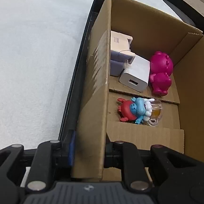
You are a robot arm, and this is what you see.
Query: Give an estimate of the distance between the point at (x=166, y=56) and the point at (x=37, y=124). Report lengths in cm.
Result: 19.0
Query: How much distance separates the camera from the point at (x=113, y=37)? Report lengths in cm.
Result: 20.6
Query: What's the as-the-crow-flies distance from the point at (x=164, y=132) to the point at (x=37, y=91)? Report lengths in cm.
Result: 16.6
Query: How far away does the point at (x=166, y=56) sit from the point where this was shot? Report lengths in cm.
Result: 23.0
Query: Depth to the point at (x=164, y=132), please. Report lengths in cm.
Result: 21.4
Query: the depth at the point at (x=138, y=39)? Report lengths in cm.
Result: 23.1
